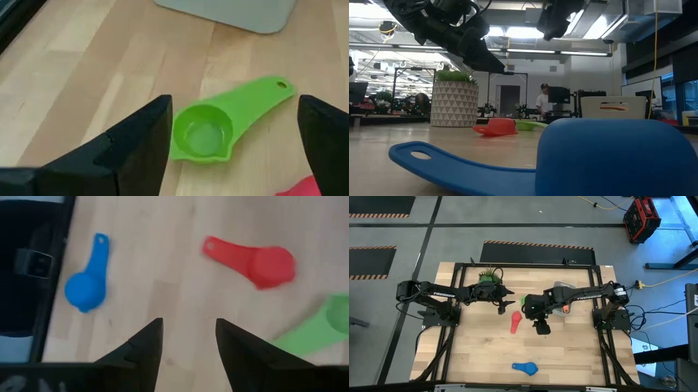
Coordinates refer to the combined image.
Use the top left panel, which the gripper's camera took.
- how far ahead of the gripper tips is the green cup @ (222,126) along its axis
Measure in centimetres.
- 12.1 centimetres
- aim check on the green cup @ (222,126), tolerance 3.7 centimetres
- no
